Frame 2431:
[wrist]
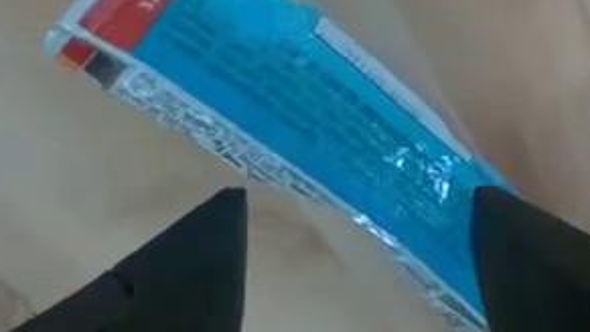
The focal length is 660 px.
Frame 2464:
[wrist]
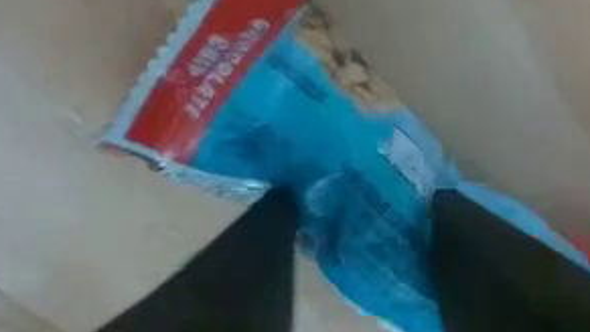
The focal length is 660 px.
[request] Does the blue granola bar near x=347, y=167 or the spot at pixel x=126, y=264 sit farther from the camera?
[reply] spot at pixel x=126, y=264
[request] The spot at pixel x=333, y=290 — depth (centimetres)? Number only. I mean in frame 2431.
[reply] 18.3
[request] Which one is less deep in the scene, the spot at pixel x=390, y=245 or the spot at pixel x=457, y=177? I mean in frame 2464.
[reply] spot at pixel x=390, y=245
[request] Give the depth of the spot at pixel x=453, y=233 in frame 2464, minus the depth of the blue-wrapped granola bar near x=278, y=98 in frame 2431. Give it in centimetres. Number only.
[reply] -3.7
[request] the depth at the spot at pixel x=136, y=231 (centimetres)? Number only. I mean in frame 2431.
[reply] 16.3
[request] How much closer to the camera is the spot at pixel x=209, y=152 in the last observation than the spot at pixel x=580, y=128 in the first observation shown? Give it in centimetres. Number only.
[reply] 6.4
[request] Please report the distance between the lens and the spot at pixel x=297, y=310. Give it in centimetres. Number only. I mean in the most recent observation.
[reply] 15.1
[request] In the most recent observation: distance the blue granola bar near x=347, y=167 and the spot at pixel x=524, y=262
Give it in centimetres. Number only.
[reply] 3.2
